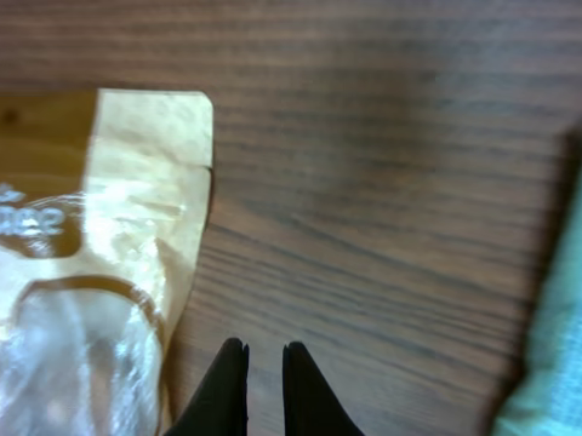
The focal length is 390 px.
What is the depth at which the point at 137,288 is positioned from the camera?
0.154 m

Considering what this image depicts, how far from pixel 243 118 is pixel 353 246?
2.48 inches

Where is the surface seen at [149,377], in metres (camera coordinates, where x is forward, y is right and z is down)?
(0.162, -0.059, 0.067)

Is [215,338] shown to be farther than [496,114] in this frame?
Yes

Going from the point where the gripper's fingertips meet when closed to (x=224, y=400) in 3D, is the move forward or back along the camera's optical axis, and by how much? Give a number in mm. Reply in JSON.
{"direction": "back", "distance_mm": 30}

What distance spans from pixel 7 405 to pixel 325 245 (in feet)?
0.513

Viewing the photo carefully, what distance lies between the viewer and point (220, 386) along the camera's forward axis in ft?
0.228

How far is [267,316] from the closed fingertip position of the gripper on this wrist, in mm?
71

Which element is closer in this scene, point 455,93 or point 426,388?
point 455,93

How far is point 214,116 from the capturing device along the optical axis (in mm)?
148

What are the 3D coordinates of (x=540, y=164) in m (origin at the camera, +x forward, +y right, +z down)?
(0.127, 0.079, -0.017)

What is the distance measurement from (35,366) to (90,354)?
0.028 meters

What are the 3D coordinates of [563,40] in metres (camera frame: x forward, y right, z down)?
(0.117, 0.080, -0.052)

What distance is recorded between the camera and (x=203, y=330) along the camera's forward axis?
0.175 meters

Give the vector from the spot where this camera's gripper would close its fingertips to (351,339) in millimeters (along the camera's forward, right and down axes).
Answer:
(63, 28, 14)

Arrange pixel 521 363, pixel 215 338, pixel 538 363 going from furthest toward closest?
pixel 215 338, pixel 521 363, pixel 538 363

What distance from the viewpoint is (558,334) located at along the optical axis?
0.380 feet

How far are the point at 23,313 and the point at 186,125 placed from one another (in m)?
0.105

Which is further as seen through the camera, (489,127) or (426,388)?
(426,388)

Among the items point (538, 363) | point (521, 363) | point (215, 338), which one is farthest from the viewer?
point (215, 338)

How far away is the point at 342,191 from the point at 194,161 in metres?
0.057

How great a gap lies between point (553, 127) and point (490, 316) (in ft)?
0.219

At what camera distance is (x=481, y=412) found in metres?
0.153

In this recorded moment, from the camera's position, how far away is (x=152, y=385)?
164 millimetres

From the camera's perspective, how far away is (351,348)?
0.523ft

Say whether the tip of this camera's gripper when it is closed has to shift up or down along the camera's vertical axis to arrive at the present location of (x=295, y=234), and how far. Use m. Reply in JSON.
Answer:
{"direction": "up", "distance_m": 0.028}

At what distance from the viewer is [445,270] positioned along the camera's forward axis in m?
0.142
